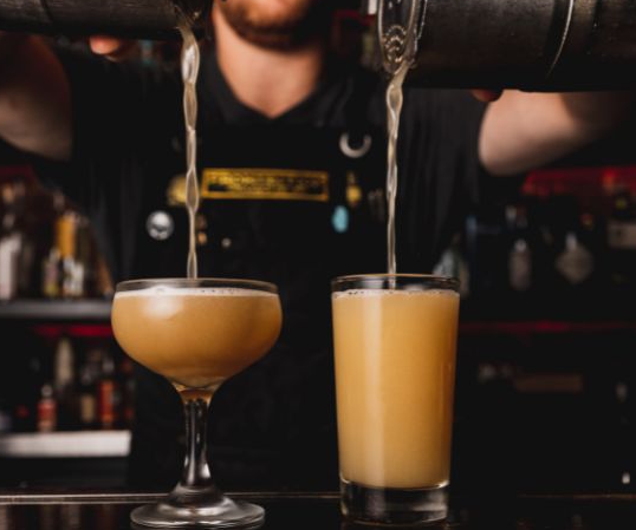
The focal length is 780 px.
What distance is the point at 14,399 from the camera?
2.88 m

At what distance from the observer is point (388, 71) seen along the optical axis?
3.49 feet

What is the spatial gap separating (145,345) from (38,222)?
244 cm

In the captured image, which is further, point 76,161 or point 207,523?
point 76,161

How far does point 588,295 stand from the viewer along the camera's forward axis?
8.64 ft

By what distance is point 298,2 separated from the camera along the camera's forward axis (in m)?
1.78

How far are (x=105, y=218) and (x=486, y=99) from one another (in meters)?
1.03

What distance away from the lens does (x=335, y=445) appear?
1.73 metres

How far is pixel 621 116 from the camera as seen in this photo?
1.55 metres

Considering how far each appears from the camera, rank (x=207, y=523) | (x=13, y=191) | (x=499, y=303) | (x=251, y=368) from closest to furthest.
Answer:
(x=207, y=523) → (x=251, y=368) → (x=499, y=303) → (x=13, y=191)

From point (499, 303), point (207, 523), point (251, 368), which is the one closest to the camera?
point (207, 523)

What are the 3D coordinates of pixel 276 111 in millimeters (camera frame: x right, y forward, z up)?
(-108, 2010, 395)

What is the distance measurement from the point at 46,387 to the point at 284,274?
59.3 inches

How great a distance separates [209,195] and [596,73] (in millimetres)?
998

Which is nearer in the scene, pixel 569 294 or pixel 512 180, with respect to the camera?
pixel 512 180

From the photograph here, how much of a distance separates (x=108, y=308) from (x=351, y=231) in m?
1.11

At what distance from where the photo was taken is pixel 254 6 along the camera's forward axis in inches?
70.1

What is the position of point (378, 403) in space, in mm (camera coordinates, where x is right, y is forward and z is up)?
(68, 882, -156)

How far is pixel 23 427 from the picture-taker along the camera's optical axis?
2819 millimetres

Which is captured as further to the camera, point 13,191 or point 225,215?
point 13,191

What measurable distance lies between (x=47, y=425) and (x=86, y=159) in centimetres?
130

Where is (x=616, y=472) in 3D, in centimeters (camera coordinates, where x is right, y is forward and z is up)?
(95, 252, -67)

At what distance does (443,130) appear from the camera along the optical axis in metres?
1.94
